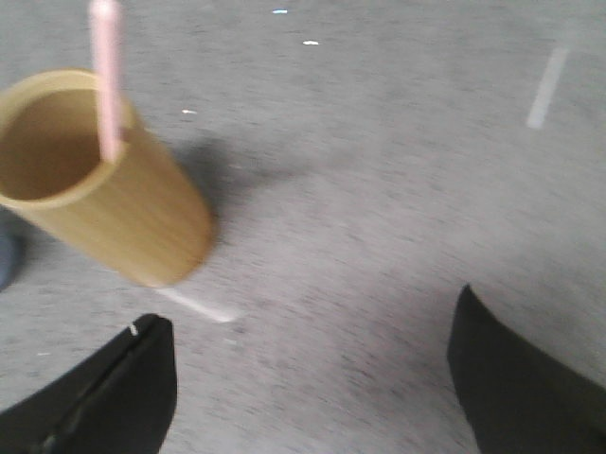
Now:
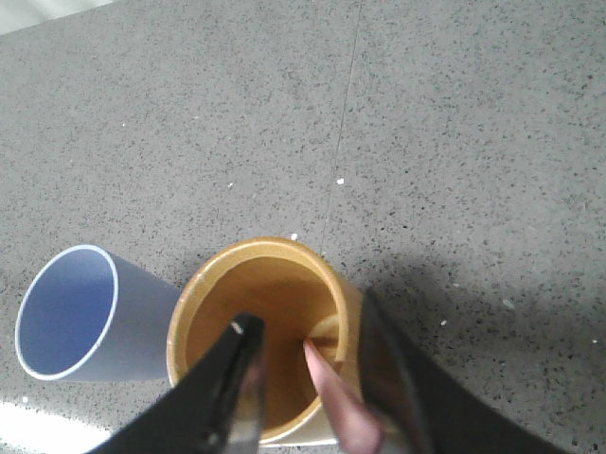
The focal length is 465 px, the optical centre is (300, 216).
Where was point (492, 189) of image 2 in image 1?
[247, 85]
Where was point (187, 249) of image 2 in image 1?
out of view
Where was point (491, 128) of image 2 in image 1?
[240, 45]
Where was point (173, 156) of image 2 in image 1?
out of view
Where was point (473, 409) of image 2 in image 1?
on the gripper
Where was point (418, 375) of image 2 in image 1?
on the gripper
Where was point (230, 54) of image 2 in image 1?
out of view
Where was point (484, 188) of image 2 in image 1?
[241, 86]
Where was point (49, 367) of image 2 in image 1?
out of view
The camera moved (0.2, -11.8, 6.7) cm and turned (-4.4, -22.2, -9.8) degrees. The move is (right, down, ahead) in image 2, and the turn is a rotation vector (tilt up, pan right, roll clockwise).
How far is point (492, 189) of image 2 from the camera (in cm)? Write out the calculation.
Same point in image 1: (247, 85)
Lens distortion: small
Without the rotation = (247, 85) rotated by (4.4, 22.2, 9.8) degrees = (460, 47)
Parallax in y = 47 - 189 = -142 px
Pixels from centre = 47 - 216 = -169 px
Depth = (focal length * move down - pixels from centre * move ahead) / parallax = (465 * (-11.8) - (-169) * 6.7) / (-142) = (-5487 - (-1132.3)) / (-142) = -4354.7 / (-142) = 30.7 cm
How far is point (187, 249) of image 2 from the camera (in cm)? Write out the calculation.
Same point in image 1: out of view, so can't triangulate
Depth ≈ 39.4 cm
